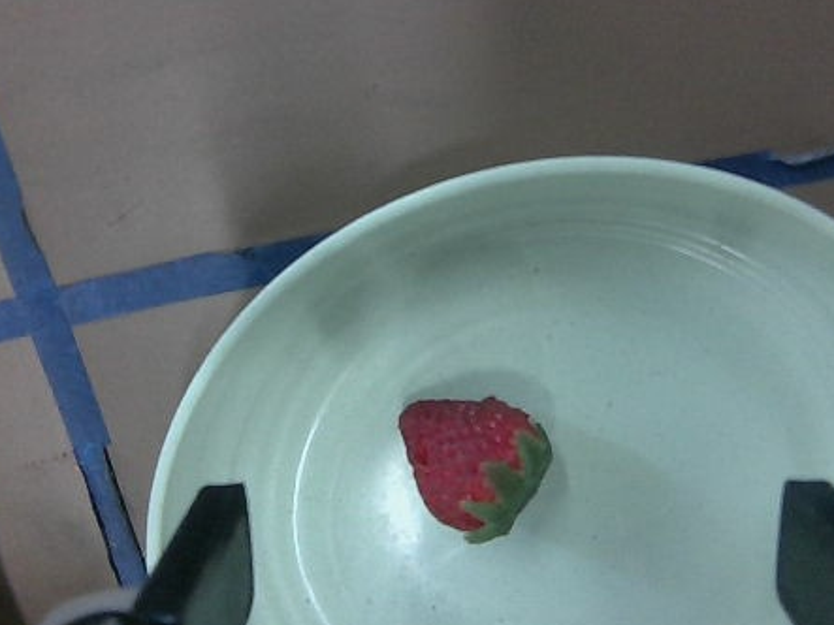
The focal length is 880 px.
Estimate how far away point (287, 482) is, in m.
0.21
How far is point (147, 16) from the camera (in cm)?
18.7
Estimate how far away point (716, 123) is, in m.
0.20
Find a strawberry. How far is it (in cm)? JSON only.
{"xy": [479, 456], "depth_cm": 19.1}
